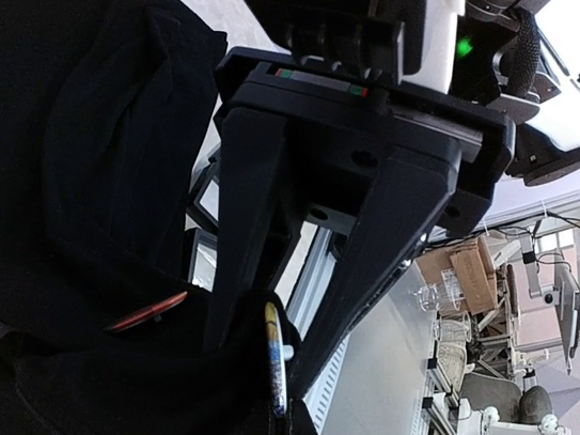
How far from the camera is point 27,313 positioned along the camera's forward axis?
188mm

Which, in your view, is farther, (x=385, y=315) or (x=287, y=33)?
(x=385, y=315)

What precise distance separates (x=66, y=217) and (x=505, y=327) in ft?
13.555

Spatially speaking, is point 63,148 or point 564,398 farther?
point 564,398

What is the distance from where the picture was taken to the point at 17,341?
198 millimetres

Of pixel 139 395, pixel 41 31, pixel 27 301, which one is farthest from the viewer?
pixel 41 31

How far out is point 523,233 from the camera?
79.0 centimetres

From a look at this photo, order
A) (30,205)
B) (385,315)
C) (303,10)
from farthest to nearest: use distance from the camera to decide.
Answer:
(385,315), (30,205), (303,10)

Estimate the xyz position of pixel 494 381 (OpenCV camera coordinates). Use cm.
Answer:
(105.4, 82.7, 159.7)

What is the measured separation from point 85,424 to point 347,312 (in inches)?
3.25

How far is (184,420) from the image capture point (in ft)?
0.287

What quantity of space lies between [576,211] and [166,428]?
923 mm

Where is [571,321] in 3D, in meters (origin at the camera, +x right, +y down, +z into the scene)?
(0.589, 0.211, 0.604)

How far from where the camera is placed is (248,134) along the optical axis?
0.105 metres

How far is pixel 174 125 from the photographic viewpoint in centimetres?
37.5

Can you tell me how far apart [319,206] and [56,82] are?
28.9cm

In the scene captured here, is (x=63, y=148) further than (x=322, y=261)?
No

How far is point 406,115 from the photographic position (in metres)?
0.106

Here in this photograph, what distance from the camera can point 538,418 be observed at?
4.155 feet

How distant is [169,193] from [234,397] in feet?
0.950

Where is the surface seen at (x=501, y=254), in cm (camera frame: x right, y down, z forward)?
(72.5, 12.5, 113.9)

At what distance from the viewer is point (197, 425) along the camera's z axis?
0.087 metres

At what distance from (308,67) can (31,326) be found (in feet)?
0.695
